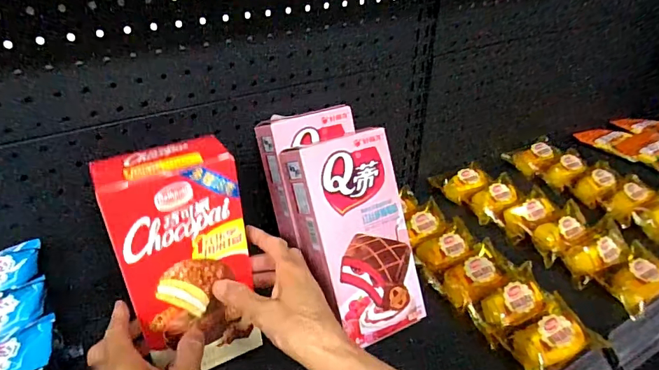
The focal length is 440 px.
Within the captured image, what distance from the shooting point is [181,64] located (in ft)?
1.51

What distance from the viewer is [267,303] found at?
0.37m

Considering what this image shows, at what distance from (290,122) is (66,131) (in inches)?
9.11

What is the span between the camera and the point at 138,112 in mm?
459

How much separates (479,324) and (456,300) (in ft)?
0.14

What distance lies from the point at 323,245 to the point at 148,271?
6.82 inches

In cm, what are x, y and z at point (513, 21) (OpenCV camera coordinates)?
(28.0, -24.9, 68.7)

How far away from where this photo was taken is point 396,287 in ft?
1.65

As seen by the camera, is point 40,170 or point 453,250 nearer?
point 40,170

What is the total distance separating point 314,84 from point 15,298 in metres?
0.39

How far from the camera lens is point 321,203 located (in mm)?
460

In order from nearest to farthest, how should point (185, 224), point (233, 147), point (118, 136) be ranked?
point (185, 224)
point (118, 136)
point (233, 147)

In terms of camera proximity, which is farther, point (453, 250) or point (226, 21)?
point (453, 250)

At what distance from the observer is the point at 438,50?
651 mm

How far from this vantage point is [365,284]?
484 mm

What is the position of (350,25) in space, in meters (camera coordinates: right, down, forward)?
(0.025, -0.197, 0.548)

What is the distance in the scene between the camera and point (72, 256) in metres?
0.47

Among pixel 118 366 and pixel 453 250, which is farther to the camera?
pixel 453 250

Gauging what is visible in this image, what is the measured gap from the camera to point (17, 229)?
443 mm

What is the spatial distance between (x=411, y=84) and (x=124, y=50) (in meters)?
0.39

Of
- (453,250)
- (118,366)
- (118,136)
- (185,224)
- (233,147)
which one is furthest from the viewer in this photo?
(453,250)

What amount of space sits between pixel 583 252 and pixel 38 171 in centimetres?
66.0

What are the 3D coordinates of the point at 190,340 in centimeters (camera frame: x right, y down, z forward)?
(-12.1, 13.5, 37.7)
